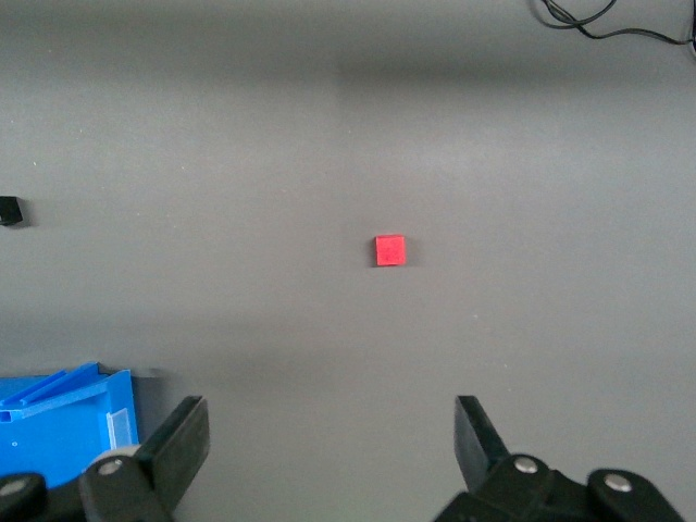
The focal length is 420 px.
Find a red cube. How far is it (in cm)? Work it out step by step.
Position in the image: (389, 247)
Opposite edges: (375, 250), (405, 250)
Apparent span = 405 − 375 = 30 px
True span ≈ 3.9 cm
Distance = focal length × true span ÷ apparent span = 420 × 3.9 ÷ 30 = 54.6 cm
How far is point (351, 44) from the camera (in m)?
0.551
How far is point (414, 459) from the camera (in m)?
0.626
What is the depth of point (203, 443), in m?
0.148
